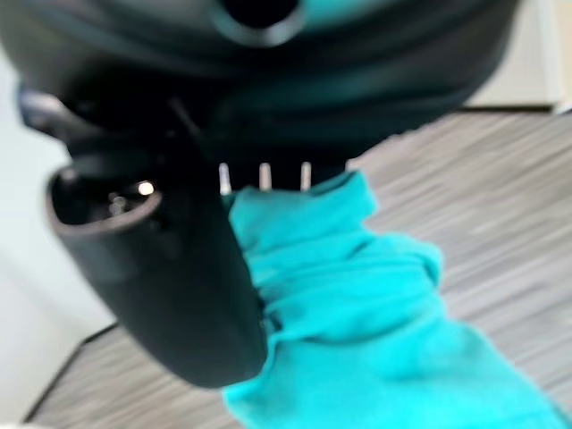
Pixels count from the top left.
**Question:** Taking the spot at pixel (x=362, y=146) as the closer one, how much farther is the spot at pixel (x=440, y=359) in cm?
**Answer:** About 2.3 centimeters.

**Question:** What's the distance from my viewpoint to the spot at pixel (x=190, y=213) in cm?
**Answer:** About 6.0 centimeters.

**Question:** Let me check the distance from the spot at pixel (x=190, y=213) to the spot at pixel (x=440, y=359). I need it in cm.
**Answer:** About 9.4 centimeters.

**Question:** If you measured from the camera, would the spot at pixel (x=156, y=70) or the spot at pixel (x=477, y=363) be closer?
**Answer:** The spot at pixel (x=156, y=70).

**Question:** The spot at pixel (x=473, y=197) or the spot at pixel (x=330, y=147), which one's closer?
**Answer:** The spot at pixel (x=330, y=147).

**Question:** How far is it from the spot at pixel (x=156, y=70) over to the spot at pixel (x=362, y=146) in cm?
**Answer:** About 4.8 centimeters.

**Question:** dist the spot at pixel (x=330, y=147) to the spot at pixel (x=477, y=363) in cm?
**Answer:** About 8.7 centimeters.

